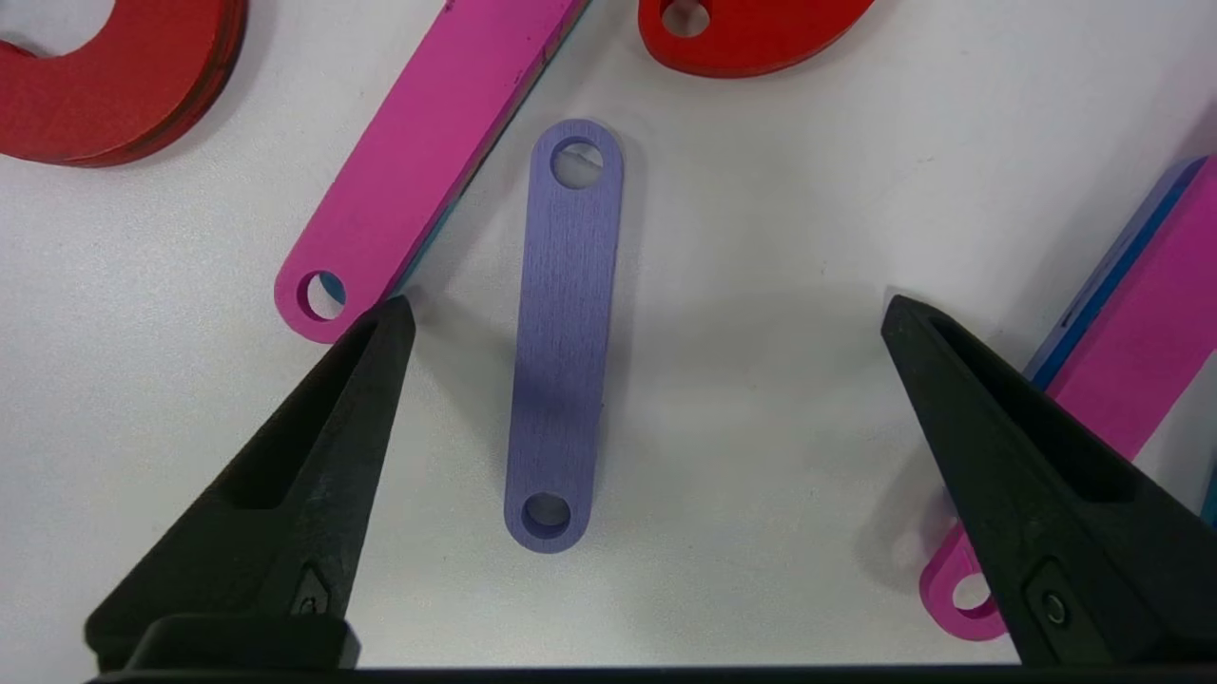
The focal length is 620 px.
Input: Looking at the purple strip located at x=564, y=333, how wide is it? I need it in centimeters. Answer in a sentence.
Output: In reality, the purple strip located at x=564, y=333 is 1.8 cm wide.
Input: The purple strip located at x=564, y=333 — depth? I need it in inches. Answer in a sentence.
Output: From where the picture was taken, the purple strip located at x=564, y=333 is about 4.8 in away.
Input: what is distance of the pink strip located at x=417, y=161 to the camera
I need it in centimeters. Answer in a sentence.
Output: In camera coordinates, the pink strip located at x=417, y=161 has a depth of 11.8 cm.
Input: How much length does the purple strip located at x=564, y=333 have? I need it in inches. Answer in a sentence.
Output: The physical length of the purple strip located at x=564, y=333 comes to roughly 3.5 in.
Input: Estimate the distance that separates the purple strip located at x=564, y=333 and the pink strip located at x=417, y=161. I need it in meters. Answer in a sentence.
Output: A string stretched from the purple strip located at x=564, y=333 to the pink strip located at x=417, y=161 would measure 0.044 m.
